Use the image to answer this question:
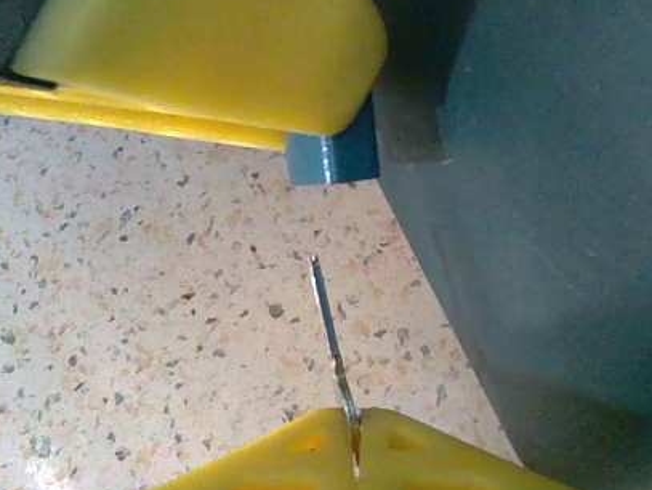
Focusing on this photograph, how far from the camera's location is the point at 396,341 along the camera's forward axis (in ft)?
0.456

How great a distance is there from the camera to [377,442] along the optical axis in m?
0.081

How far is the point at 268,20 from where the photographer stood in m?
0.067

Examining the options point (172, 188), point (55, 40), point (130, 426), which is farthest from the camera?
point (172, 188)

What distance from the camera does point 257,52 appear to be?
6.8 cm

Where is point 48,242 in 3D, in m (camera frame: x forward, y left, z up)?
(0.171, 0.074, 0.001)

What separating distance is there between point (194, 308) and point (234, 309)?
1.0 centimetres

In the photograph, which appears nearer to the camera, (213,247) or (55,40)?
(55,40)

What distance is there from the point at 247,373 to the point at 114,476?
36mm

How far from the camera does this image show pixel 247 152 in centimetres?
16.7

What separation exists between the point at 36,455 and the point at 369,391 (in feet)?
0.259

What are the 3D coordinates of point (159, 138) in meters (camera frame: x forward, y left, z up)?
(0.176, 0.047, 0.030)

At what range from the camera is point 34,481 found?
14.6 centimetres

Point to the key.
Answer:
[329, 330]

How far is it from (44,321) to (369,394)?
0.086 metres

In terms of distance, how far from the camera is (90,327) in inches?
6.22

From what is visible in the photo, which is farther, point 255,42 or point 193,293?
point 193,293

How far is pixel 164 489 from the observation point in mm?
71
